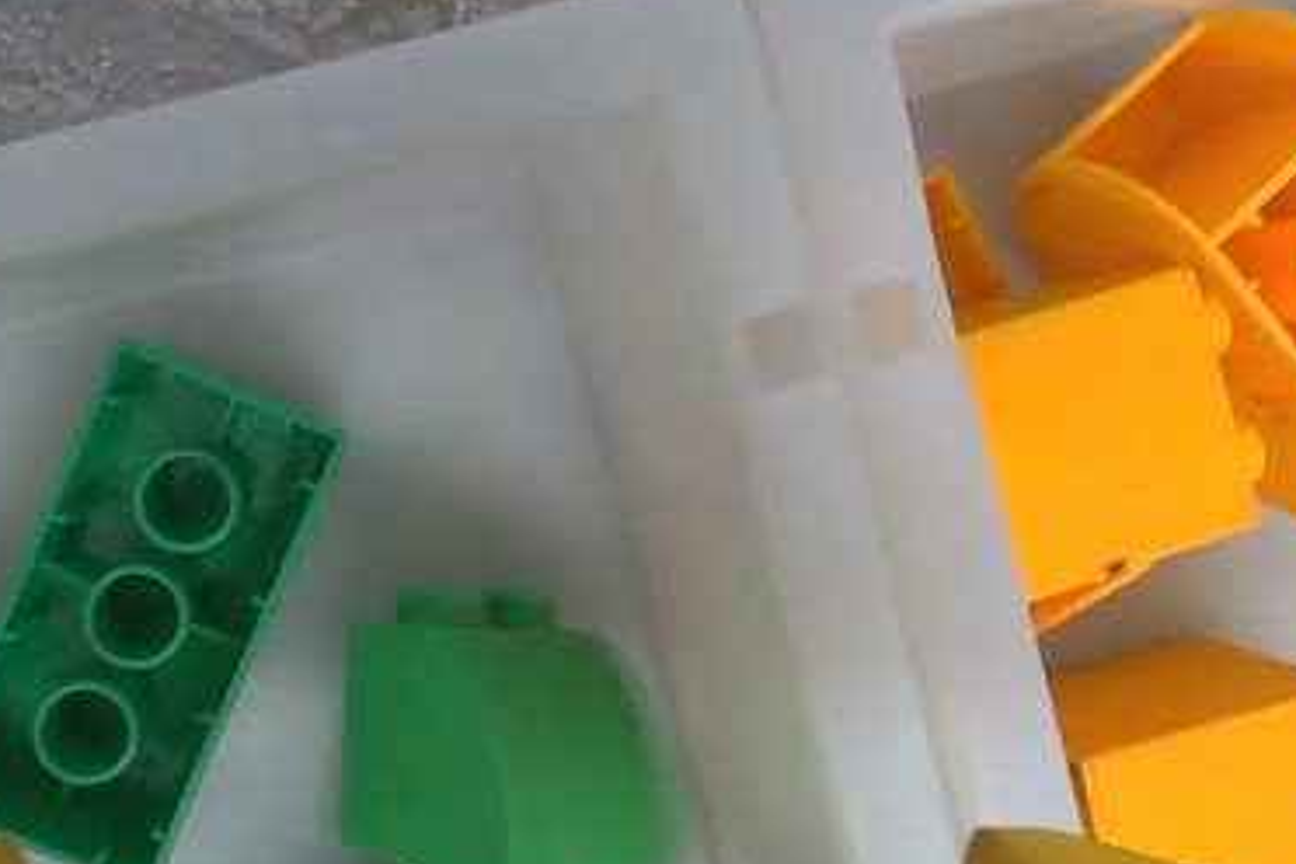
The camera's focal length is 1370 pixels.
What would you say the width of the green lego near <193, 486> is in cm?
3.1

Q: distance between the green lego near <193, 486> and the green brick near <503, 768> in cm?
5.4

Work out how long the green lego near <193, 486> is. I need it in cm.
6.2

